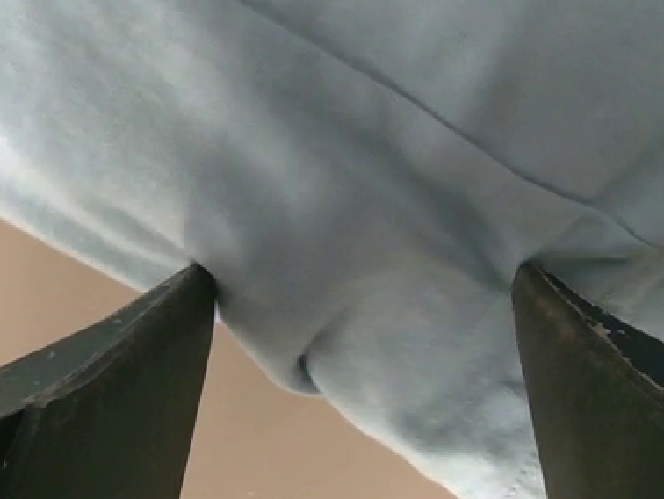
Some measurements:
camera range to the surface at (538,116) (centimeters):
12
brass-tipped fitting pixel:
Brass-tipped fitting not visible
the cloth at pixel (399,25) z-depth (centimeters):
12
